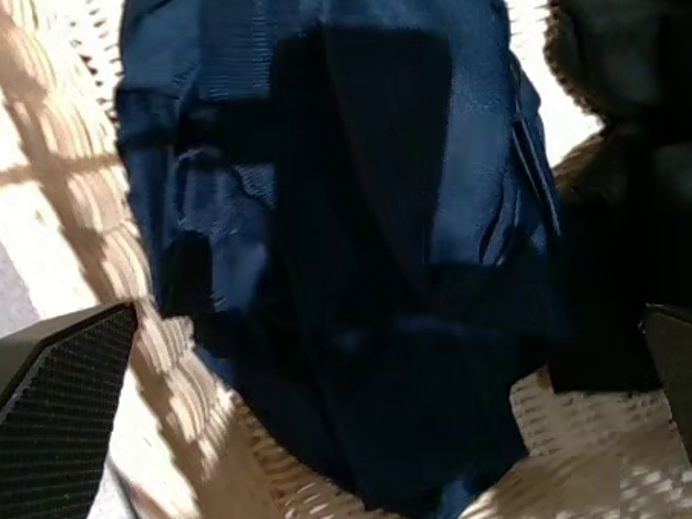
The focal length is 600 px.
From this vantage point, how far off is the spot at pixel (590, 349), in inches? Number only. 8.7
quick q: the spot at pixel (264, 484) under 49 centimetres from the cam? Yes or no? yes
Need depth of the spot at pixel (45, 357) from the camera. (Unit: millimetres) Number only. 79
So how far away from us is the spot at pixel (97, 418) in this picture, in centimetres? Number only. 9.4
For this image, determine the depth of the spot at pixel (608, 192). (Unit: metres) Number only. 0.224
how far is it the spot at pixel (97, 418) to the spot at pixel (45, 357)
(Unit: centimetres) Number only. 1.9
